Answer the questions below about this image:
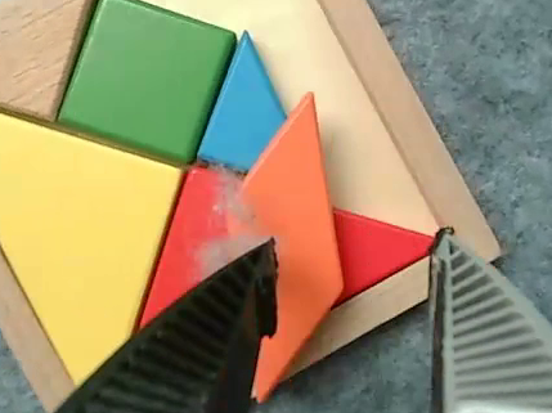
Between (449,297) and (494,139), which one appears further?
(494,139)

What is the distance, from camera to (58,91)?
149 mm

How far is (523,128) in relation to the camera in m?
0.153

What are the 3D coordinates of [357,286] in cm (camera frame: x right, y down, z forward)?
(2.1, 2.0, 14.9)

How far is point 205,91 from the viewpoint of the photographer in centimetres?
14.7

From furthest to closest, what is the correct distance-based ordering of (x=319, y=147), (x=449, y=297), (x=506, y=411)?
(x=319, y=147)
(x=449, y=297)
(x=506, y=411)

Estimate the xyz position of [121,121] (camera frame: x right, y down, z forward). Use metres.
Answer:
(-0.039, -0.022, 0.148)

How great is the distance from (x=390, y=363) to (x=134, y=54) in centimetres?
10.5

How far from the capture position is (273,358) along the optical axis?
0.148 metres

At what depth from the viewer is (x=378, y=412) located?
15.9 centimetres

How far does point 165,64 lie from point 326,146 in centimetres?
4.6

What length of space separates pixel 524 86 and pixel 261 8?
74 millimetres

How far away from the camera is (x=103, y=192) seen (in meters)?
0.149

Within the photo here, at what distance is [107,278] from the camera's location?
151mm

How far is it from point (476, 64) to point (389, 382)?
89 millimetres

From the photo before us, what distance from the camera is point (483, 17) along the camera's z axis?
152mm

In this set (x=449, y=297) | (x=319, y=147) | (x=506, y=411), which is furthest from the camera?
(x=319, y=147)

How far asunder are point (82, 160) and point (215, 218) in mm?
36

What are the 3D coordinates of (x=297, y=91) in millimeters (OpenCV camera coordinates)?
(6, -31, 154)

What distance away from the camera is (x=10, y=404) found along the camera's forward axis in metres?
0.164

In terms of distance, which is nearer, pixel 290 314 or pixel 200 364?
pixel 200 364

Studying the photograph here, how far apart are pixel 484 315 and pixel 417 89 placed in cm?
7.6

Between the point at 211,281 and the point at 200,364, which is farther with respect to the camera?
the point at 211,281
